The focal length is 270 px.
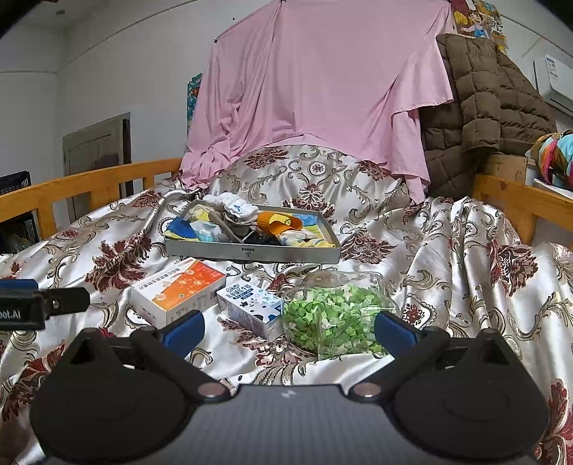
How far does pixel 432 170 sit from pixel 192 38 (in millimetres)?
1418

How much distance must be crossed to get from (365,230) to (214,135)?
0.931 metres

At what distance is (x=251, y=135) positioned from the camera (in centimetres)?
112.8

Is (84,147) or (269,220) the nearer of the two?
(269,220)

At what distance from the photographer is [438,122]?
2.331ft

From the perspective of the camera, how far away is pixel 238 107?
1.129 meters

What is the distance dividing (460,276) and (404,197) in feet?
1.396

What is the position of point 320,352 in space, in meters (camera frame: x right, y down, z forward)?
(0.031, 0.105, 0.256)

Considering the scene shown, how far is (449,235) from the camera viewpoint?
479 mm

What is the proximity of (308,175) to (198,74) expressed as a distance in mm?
996

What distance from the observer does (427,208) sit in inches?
28.81

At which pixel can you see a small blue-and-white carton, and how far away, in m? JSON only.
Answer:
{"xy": [251, 308], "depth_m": 0.332}

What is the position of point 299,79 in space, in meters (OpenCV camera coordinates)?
(0.041, -0.766, 1.021)

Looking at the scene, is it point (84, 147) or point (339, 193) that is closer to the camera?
point (339, 193)

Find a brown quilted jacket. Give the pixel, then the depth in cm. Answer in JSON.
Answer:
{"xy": [484, 107], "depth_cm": 50.7}

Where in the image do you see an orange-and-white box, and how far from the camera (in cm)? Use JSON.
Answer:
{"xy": [179, 290], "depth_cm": 32.0}

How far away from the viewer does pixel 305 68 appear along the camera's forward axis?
1006 mm

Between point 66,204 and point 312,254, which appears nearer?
point 312,254

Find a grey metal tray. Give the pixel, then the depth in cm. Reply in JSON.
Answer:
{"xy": [251, 252], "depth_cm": 48.5}

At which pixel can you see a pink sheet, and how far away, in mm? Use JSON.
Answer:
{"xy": [315, 97], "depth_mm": 1034}

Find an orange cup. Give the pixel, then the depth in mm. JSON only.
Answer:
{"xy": [278, 222], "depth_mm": 539}

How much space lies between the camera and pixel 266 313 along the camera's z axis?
0.316m

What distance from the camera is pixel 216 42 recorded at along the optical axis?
3.426 ft
